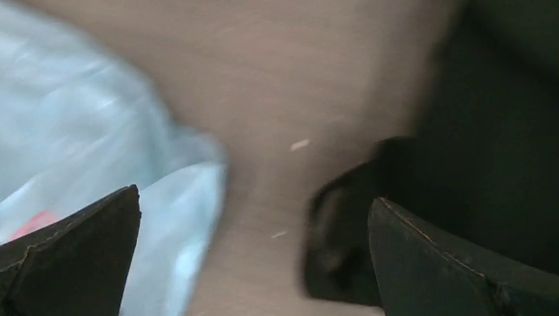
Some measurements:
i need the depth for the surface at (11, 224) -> 223mm
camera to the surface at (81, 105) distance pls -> 262mm
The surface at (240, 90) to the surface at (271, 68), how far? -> 26mm
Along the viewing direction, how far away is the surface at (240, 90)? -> 293mm
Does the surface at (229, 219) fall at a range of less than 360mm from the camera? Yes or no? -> Yes
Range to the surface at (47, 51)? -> 271mm
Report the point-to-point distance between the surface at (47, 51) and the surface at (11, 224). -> 120mm
